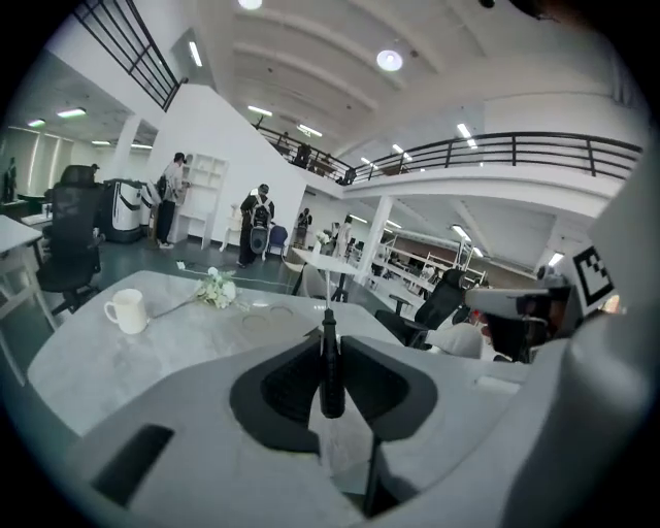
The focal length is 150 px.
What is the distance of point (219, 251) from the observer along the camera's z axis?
2964mm

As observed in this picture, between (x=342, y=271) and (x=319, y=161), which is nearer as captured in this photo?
(x=342, y=271)

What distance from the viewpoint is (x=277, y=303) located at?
1.853 ft

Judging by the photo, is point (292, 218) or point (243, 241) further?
point (292, 218)

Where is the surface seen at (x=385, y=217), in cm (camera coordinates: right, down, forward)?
(141.5, -112.8, 379.7)

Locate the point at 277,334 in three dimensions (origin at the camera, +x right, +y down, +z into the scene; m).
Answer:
(-0.149, 0.211, 0.409)

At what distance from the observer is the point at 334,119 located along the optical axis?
574.5cm

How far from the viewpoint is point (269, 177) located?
3264 millimetres

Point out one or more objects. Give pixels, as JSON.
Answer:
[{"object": "screwdriver", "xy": [331, 366]}]

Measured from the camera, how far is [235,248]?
11.498ft

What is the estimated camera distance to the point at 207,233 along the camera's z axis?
283.3 cm

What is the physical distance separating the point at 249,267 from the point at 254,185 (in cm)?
191.8

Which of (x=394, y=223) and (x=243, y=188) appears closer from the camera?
(x=243, y=188)

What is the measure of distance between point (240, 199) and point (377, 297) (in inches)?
155.80

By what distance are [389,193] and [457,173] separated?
1.761 metres

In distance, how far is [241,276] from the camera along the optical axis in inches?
92.22

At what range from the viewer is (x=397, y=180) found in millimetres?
3245

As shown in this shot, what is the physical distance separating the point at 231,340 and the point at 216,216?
3724 mm
